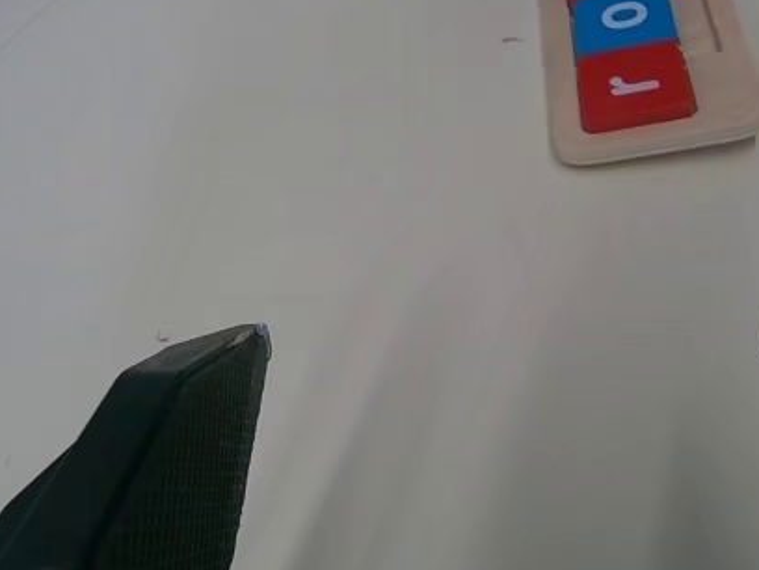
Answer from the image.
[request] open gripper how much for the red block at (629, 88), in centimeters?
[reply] 3.2 cm
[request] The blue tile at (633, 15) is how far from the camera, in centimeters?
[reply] 23.0 cm
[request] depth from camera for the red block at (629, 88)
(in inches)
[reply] 8.4 in
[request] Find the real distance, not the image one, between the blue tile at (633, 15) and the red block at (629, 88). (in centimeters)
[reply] 3.1 cm
